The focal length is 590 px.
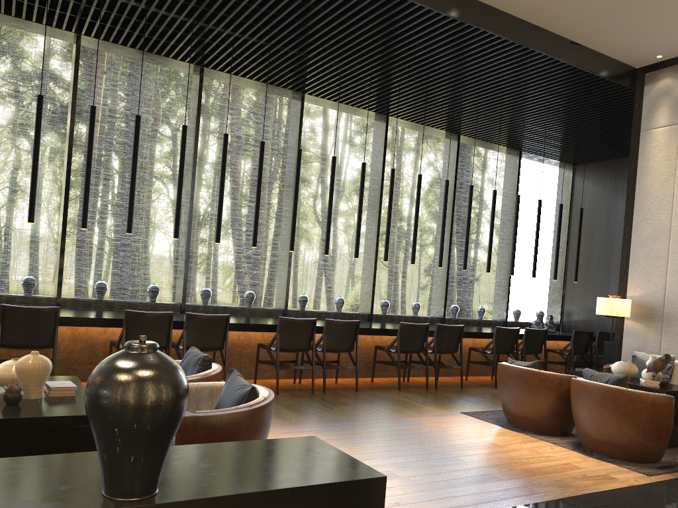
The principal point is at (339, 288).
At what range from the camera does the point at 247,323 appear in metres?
6.58

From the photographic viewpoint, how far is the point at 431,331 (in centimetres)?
793

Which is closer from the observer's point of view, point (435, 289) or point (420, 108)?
point (420, 108)

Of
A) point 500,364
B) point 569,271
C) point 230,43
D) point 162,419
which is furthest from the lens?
point 569,271

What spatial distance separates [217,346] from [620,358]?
4.87 meters

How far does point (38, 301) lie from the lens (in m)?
6.94

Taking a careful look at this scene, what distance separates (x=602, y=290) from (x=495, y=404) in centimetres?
534

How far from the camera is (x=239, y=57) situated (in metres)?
7.32

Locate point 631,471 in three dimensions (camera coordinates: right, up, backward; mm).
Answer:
(2200, -1373, -4402)

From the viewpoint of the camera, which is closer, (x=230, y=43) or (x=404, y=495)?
(x=404, y=495)

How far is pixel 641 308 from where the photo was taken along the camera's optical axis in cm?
702

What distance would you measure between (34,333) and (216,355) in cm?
209

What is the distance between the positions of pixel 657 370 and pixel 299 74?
18.0 ft

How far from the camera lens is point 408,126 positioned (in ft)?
32.0

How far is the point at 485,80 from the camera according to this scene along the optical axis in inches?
290

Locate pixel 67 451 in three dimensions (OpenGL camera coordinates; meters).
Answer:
(-1.25, -0.75, -2.70)

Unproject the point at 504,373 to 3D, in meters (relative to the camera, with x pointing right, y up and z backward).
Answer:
(1.55, -0.80, -5.51)

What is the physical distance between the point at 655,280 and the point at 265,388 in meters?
5.50

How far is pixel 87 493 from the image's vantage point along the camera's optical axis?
1.80 meters

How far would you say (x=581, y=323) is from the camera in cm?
1119

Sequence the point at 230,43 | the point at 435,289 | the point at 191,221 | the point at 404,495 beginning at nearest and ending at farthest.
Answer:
the point at 404,495, the point at 230,43, the point at 191,221, the point at 435,289

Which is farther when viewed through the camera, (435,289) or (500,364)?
(435,289)

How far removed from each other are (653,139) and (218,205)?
5221 millimetres
